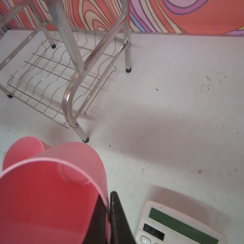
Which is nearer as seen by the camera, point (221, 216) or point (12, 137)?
point (221, 216)

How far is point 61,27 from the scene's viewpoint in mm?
156

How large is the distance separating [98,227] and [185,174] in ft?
0.890

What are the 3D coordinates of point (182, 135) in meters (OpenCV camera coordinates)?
(0.133, 0.028, 0.324)

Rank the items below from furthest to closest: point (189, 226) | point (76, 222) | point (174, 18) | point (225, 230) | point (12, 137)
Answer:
point (174, 18)
point (12, 137)
point (225, 230)
point (189, 226)
point (76, 222)

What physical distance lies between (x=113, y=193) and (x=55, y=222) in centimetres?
6.6

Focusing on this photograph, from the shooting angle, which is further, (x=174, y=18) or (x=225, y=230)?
(x=174, y=18)

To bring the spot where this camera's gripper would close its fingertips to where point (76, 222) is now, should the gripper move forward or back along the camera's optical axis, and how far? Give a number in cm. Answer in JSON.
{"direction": "forward", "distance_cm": 2.4}

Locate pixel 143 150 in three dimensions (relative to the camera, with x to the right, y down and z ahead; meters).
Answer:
(0.046, 0.060, 0.315)

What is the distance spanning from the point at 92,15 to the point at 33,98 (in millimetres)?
355

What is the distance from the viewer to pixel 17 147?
0.783ft

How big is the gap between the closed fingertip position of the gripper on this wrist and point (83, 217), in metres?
0.049

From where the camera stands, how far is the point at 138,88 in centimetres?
38.5

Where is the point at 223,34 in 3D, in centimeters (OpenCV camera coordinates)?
(30.4, -24.9, 45.3)

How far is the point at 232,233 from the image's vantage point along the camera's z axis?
0.252 meters

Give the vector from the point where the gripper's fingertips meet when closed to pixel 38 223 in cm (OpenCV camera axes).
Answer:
(-5.4, 2.6, 0.8)

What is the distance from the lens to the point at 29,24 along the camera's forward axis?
57.0 cm

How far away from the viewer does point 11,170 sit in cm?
8.0

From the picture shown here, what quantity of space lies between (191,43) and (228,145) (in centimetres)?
29.5

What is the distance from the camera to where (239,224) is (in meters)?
0.256

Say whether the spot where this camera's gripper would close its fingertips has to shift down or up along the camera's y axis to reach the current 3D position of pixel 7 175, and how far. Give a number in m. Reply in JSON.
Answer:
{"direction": "up", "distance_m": 0.017}

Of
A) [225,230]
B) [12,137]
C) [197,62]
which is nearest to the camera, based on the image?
[225,230]

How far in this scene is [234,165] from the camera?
0.295 metres

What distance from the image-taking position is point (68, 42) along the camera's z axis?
0.564ft

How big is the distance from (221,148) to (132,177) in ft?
0.634

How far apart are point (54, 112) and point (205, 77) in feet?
1.366

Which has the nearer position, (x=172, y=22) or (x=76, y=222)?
(x=76, y=222)
